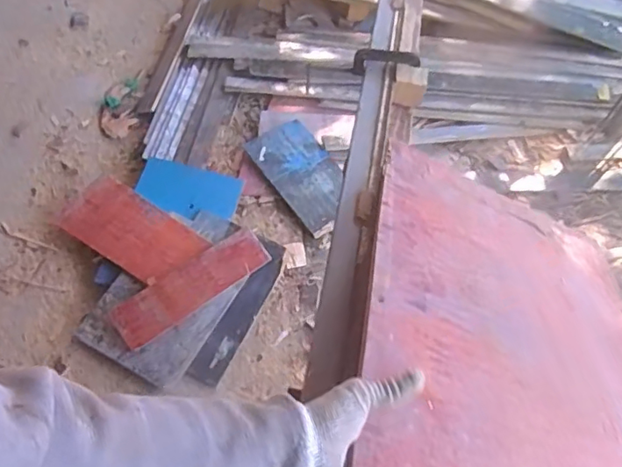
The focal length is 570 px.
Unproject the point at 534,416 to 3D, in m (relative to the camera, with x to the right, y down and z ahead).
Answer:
(0.248, 0.203, 0.640)

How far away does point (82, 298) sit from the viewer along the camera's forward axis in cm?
167.0

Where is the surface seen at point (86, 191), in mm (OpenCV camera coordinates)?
(-703, -130, 1787)

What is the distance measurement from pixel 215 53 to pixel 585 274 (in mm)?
1693

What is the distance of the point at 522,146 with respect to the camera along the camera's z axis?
2081 mm

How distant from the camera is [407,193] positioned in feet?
3.00

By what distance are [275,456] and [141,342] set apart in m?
1.17

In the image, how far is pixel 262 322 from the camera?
1.65 metres

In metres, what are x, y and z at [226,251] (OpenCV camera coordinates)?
(-0.245, 0.052, 1.665)

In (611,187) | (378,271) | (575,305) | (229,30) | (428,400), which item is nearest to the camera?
(428,400)

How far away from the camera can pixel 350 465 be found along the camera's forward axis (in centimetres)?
49.3

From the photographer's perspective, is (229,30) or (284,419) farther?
(229,30)

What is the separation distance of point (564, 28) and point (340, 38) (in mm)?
878

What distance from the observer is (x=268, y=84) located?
215.3cm

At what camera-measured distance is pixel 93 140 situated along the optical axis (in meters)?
2.00

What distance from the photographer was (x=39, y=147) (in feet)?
6.37

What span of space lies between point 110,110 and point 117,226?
0.56m

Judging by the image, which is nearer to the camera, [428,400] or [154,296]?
[428,400]

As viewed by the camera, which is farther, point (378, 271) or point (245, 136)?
point (245, 136)

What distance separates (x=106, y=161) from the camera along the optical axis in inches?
77.83

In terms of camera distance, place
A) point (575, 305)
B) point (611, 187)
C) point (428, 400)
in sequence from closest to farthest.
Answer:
point (428, 400)
point (575, 305)
point (611, 187)

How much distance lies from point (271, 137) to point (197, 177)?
316 millimetres

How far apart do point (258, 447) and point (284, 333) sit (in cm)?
120.6
